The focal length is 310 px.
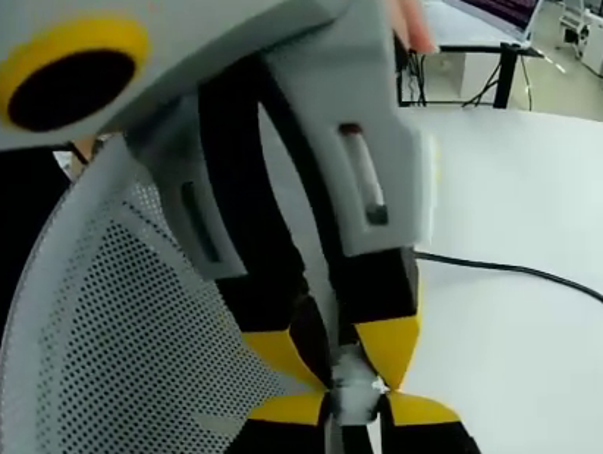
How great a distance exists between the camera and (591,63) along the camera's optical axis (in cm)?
206.4

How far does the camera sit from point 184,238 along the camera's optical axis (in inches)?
3.74

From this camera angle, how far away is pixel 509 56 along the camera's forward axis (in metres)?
0.50

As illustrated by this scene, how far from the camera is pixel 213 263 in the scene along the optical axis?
0.312 feet

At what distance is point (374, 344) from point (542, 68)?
352.2cm

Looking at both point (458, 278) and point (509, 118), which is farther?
point (509, 118)

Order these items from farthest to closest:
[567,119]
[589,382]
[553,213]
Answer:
1. [567,119]
2. [553,213]
3. [589,382]

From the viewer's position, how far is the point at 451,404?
21.1 centimetres

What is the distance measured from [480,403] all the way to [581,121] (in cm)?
61.8

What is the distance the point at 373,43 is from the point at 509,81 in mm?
726

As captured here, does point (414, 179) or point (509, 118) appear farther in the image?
point (509, 118)

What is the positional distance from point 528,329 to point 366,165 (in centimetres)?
28.4

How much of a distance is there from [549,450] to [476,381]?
0.11 meters

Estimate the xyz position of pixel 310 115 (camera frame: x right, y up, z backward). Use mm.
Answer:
(1, 25, -67)

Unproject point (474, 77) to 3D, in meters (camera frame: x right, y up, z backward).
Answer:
(1.017, 0.974, -1.555)

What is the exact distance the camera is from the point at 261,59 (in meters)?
0.06

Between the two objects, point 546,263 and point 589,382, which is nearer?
point 589,382

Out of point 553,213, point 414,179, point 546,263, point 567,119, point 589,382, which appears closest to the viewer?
point 414,179

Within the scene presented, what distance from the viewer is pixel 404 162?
0.06 metres

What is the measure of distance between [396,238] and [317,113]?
0.03 m

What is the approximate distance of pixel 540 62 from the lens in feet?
7.31

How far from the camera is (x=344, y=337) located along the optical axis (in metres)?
0.28

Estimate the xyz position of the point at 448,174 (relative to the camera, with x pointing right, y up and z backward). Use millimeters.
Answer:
(194, 75, -382)
